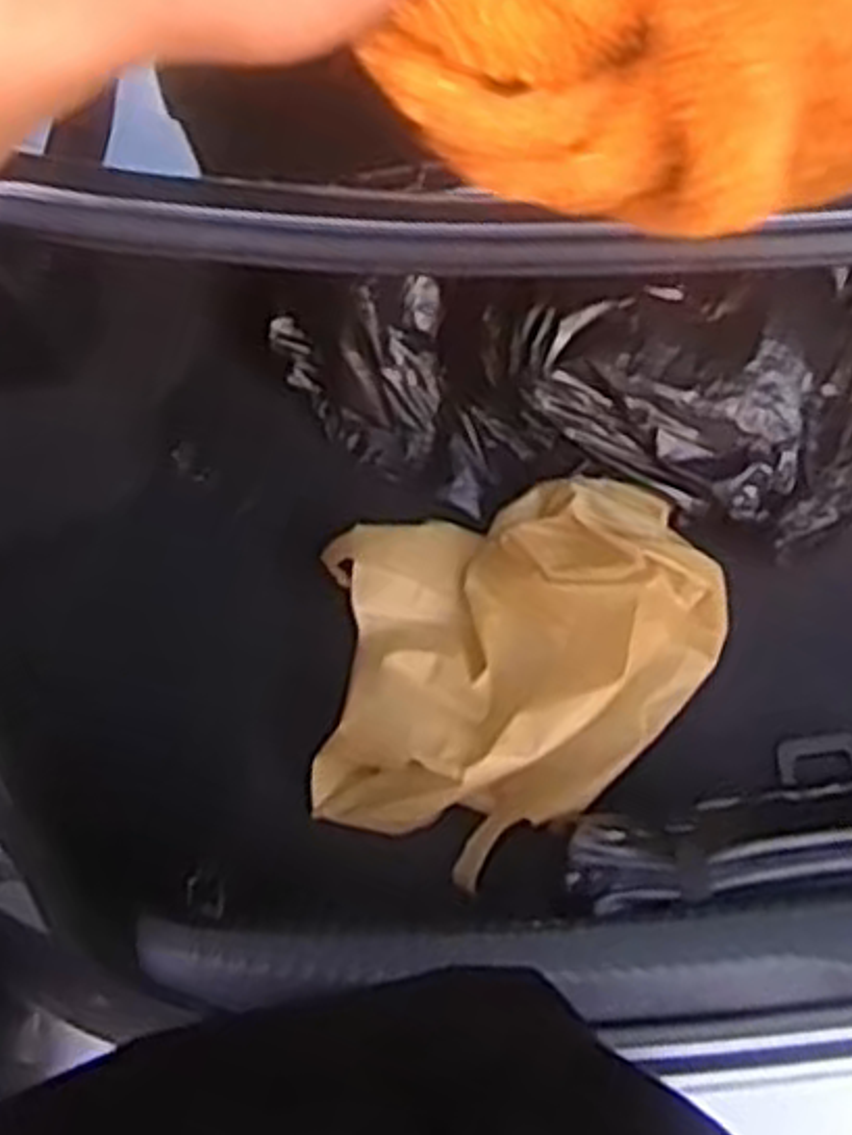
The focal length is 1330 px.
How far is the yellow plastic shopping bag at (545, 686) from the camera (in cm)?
101.4
